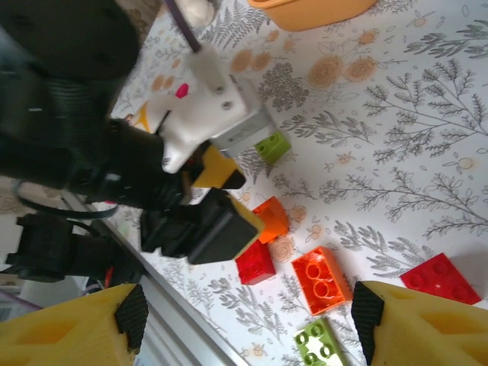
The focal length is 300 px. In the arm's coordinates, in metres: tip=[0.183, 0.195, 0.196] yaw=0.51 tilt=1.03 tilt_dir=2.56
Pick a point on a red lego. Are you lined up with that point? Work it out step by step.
Red lego: at (436, 277)
Spot straight below the gripper: (396, 306)
Offset right in the picture ≈ 0.036 m
Offset up in the picture ≈ 0.014 m
Picture right, in the arm's axes = (cos(yaw), sin(yaw)) = (cos(0.51), sin(0.51)) = (0.873, 0.488)
Picture up, in the arm's axes = (-sin(yaw), cos(yaw)) = (-0.488, 0.873)
Move = offset right × picture right + offset up × picture up = 0.036 × (0.873, 0.488) + 0.014 × (-0.488, 0.873) = (0.025, 0.030) m
New position = tip + move = (0.183, 0.195) + (0.025, 0.030) = (0.208, 0.225) m
Distance to move = √(0.025² + 0.030²) = 0.039 m
Lined up (within 0.02 m)? 0.039 ≥ 0.02, so no
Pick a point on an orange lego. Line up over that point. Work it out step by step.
Orange lego: at (319, 274)
Spot straight below the gripper: (396, 306)
Offset right in the picture ≈ -0.049 m
Offset up in the picture ≈ 0.026 m
Picture right, in the arm's axes = (cos(yaw), sin(yaw)) = (cos(0.51), sin(0.51)) = (0.873, 0.488)
Picture up, in the arm's axes = (-sin(yaw), cos(yaw)) = (-0.488, 0.873)
Move = offset right × picture right + offset up × picture up = -0.049 × (0.873, 0.488) + 0.026 × (-0.488, 0.873) = (-0.055, -0.001) m
New position = tip + move = (0.183, 0.195) + (-0.055, -0.001) = (0.128, 0.194) m
Distance to move = √((-0.055)² + (-0.001)²) = 0.055 m
Lined up before moving (within 0.02 m)? 0.055 ≥ 0.02, so no
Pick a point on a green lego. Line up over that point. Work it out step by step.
Green lego: at (271, 148)
Spot straight below the gripper: (396, 306)
Offset right in the picture ≈ -0.087 m
Offset up in the picture ≈ 0.161 m
Picture right, in the arm's axes = (cos(yaw), sin(yaw)) = (cos(0.51), sin(0.51)) = (0.873, 0.488)
Picture up, in the arm's axes = (-sin(yaw), cos(yaw)) = (-0.488, 0.873)
Move = offset right × picture right + offset up × picture up = -0.087 × (0.873, 0.488) + 0.161 × (-0.488, 0.873) = (-0.155, 0.098) m
New position = tip + move = (0.183, 0.195) + (-0.155, 0.098) = (0.028, 0.293) m
Distance to move = √((-0.155)² + 0.098²) = 0.183 m
Lined up before moving (within 0.02 m)? 0.183 ≥ 0.02, so no
